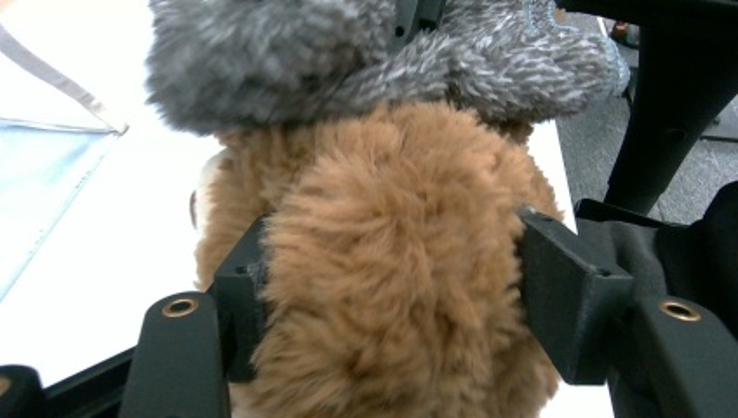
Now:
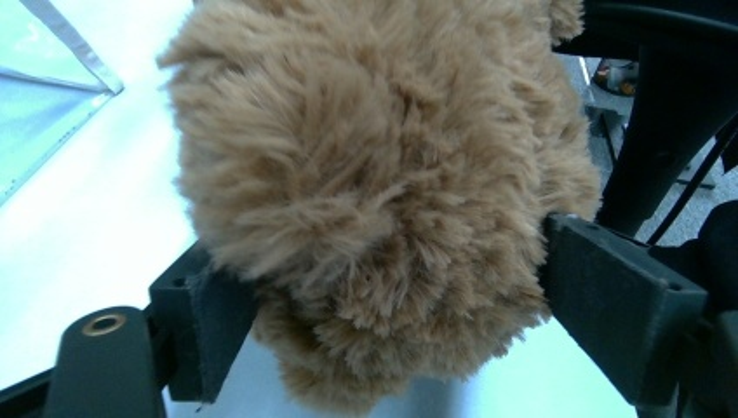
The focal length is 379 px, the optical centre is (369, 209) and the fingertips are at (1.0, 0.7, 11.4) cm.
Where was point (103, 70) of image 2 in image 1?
[107, 114]
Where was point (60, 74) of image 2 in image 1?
[70, 122]
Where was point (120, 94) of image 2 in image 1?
[126, 133]
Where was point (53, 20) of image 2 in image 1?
[56, 79]
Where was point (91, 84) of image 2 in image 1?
[99, 127]
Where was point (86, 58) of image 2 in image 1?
[90, 105]
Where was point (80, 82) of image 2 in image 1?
[89, 127]
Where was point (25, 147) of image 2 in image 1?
[49, 194]
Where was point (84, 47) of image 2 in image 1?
[88, 97]
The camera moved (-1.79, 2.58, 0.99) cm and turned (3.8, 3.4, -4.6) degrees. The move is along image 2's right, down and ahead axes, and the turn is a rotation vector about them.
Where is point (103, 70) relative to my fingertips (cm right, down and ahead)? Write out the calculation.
Same point in image 1: (107, 114)
Lens distortion: small
With the camera's turn undone = (107, 114) rotated by (-3.8, -3.4, 4.6) degrees = (85, 115)
Parallax in y = 115 - 70 = 45 px
Pixels from centre = 115 - 209 = -94 px
Depth = (focal length * move down - pixels from centre * move ahead) / parallax = (379 * 2.58 - (-94) * 0.99) / 45 = (977.82 - (-93.06)) / 45 = 1070.88 / 45 = 23.8 cm
Right of the camera: about -16.9 cm
Down from the camera: about -8.8 cm
Offset = (right, down, depth) - fingertips = (-16.9, -8.8, 23.8) - (1.0, 0.7, 11.4) = (-17.9, -9.5, 12.4) cm
If I closed now, would that point be between the fingertips? no
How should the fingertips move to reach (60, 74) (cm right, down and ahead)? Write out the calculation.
Same point in image 1: (70, 122)
Lens distortion: small
With the camera's turn undone = (70, 122) rotated by (-3.8, -3.4, 4.6) degrees = (44, 119)
Parallax in y = 119 - 74 = 45 px
Pixels from centre = 119 - 209 = -90 px
Depth = (focal length * move down - pixels from centre * move ahead) / parallax = (379 * 2.58 - (-90) * 0.99) / 45 = (977.82 - (-89.1)) / 45 = 1066.92 / 45 = 23.7 cm
Right of the camera: about -19.5 cm
Down from the camera: about -8.6 cm
Offset = (right, down, depth) - fingertips = (-19.5, -8.6, 23.7) - (1.0, 0.7, 11.4) = (-20.5, -9.3, 12.3) cm
If I closed now, would that point be between the fingertips? no
